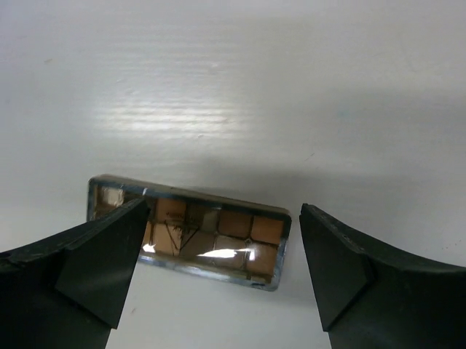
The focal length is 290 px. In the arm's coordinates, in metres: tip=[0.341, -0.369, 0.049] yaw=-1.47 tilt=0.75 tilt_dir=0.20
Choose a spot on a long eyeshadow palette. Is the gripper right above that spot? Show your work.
Long eyeshadow palette: pixel (212, 232)
Going straight down, the gripper lands at: (228, 196)
Error right in the image: about -0.010 m
Error up in the image: about -0.023 m
Image right, in the arm's axes = (cos(yaw), sin(yaw)) = (cos(-1.47), sin(-1.47)) = (0.101, -0.995)
Image up, in the arm's axes = (-sin(yaw), cos(yaw)) = (0.995, 0.101)
Move = error right * image right + error up * image up = -0.010 * (0.101, -0.995) + (-0.023) * (0.995, 0.101) = (-0.024, 0.008) m
New position = tip + move = (0.341, -0.369) + (-0.024, 0.008) = (0.317, -0.361) m
Length of the move = sqrt((-0.024)^2 + 0.008^2) = 0.025 m
Lined up (within 0.02 m)? 0.025 >= 0.02, so no
